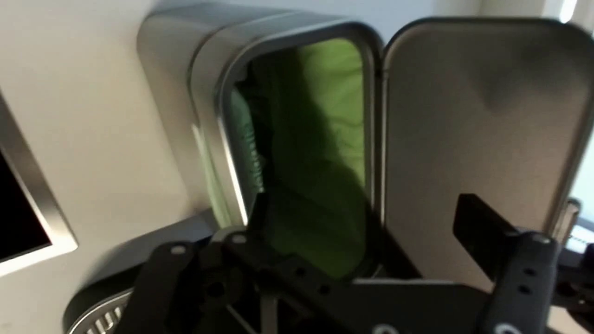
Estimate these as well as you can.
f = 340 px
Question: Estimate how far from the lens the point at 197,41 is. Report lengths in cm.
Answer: 20.9 cm.

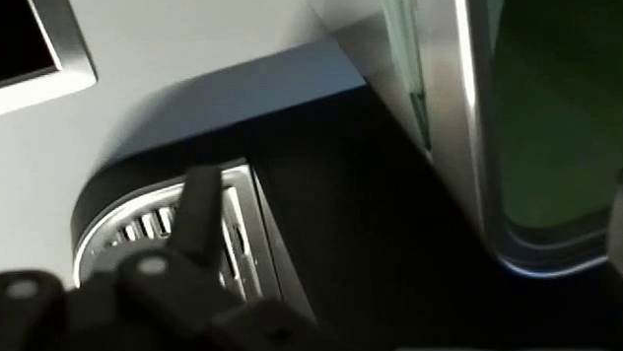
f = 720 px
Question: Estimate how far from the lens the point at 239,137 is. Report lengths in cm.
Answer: 44.1 cm.

